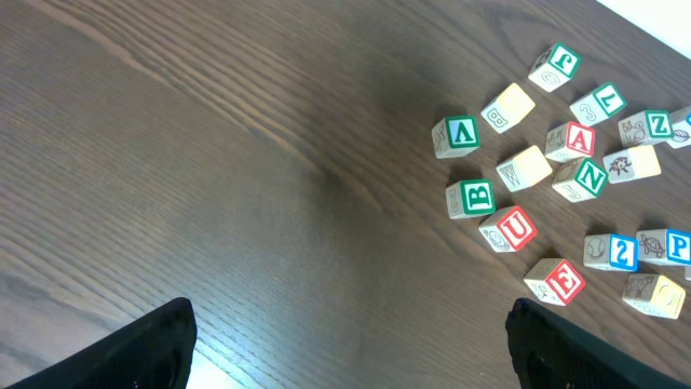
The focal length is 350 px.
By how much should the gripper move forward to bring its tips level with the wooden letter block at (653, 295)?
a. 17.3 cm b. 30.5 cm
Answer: a
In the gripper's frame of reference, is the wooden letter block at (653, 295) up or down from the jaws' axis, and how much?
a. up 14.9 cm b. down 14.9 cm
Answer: b
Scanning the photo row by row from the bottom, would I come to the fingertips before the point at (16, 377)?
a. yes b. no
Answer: b
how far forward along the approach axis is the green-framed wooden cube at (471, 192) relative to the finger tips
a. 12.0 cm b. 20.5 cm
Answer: b
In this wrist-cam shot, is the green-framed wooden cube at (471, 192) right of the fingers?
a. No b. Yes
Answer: b
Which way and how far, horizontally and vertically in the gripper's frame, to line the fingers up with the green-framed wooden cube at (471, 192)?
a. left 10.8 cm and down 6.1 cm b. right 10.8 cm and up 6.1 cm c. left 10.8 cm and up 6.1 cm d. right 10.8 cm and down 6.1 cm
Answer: d
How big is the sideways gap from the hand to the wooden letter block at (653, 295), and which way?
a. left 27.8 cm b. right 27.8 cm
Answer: b
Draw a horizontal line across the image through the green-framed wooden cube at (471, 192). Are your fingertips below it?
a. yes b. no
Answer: a
